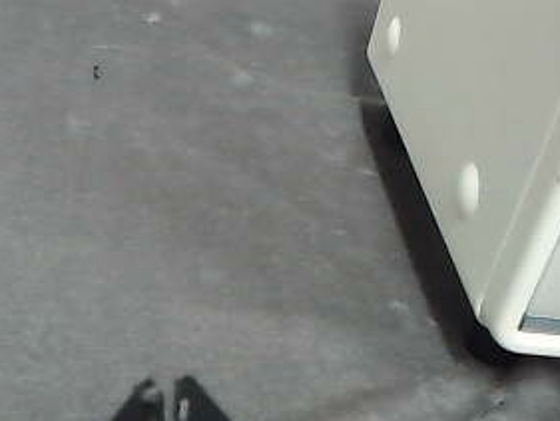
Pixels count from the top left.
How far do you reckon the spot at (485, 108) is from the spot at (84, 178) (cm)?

16.5

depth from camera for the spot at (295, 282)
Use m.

0.345

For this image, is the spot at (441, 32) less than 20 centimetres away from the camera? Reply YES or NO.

NO

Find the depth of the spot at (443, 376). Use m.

0.318

